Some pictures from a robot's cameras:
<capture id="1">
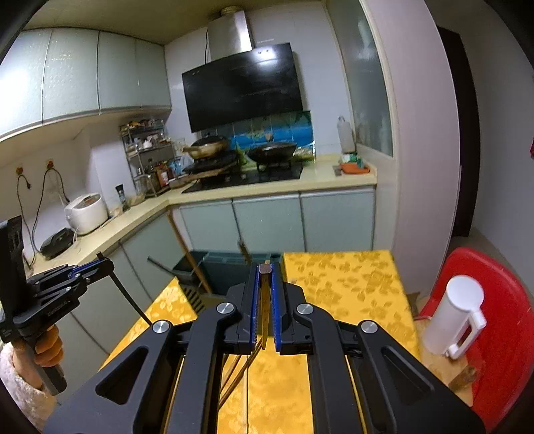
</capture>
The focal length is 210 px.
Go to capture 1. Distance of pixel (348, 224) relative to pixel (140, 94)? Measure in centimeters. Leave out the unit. 165.8
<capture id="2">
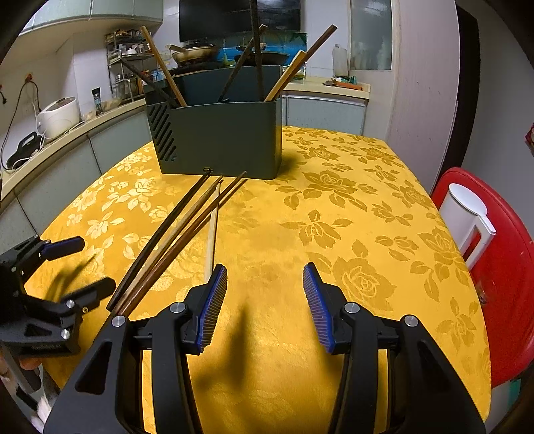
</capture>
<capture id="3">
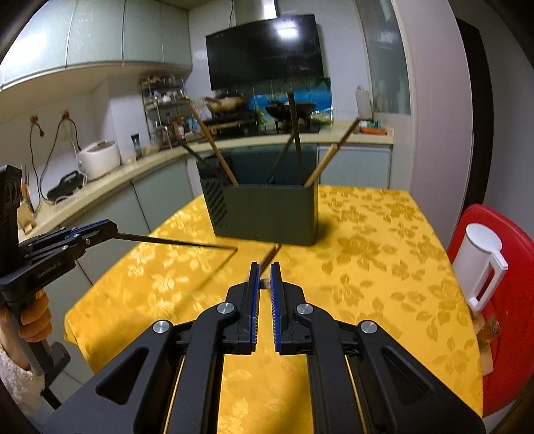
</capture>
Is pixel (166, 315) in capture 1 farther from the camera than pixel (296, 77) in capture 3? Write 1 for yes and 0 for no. 0
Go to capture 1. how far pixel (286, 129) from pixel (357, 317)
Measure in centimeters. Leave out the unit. 134.3
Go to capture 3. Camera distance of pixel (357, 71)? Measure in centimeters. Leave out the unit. 109.2
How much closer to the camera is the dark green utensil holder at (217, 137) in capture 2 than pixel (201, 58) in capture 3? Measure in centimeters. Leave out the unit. 103.7
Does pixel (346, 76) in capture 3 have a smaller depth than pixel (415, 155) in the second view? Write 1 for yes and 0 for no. 0
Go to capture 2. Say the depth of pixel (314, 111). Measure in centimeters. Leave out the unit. 86.0
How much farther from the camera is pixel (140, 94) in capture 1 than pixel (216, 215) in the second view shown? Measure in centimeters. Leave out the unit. 86.3
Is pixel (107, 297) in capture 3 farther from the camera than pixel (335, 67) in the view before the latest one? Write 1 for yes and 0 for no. 0
